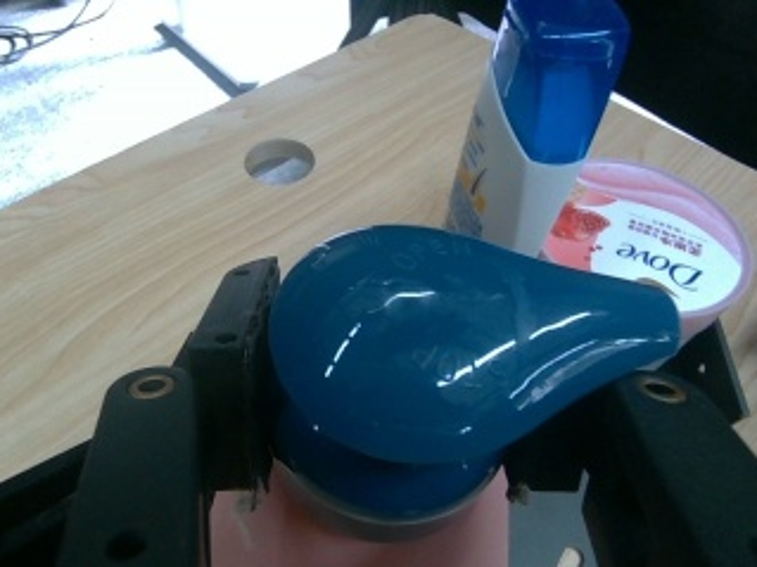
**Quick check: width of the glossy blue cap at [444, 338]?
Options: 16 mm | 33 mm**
33 mm

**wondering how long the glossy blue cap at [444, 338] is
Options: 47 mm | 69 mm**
47 mm

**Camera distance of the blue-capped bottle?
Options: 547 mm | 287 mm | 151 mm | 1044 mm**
151 mm

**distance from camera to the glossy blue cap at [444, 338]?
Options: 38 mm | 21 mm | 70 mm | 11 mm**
70 mm

